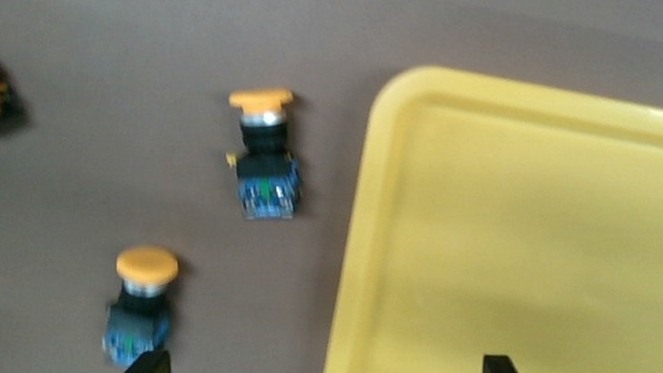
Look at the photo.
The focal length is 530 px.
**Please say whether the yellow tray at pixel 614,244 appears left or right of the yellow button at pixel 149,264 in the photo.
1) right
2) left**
1

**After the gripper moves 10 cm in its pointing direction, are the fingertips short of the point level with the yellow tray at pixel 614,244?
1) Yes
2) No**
1

